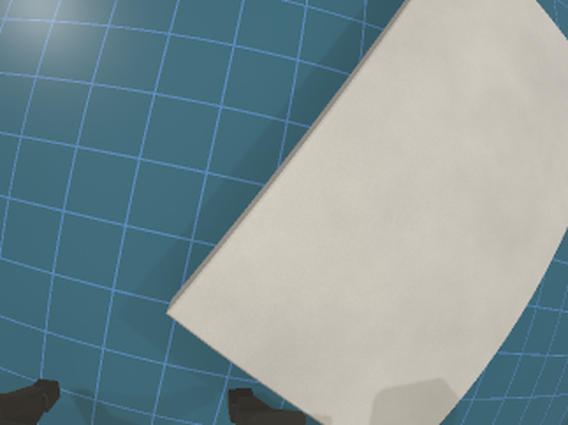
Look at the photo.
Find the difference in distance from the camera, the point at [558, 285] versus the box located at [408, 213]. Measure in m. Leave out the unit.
0.046
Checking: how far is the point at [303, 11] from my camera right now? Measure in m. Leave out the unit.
0.151
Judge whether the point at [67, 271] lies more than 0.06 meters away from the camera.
yes
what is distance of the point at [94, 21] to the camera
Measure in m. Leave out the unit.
0.134
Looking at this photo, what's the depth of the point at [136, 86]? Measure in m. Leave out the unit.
0.139
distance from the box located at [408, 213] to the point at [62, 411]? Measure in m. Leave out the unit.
0.171
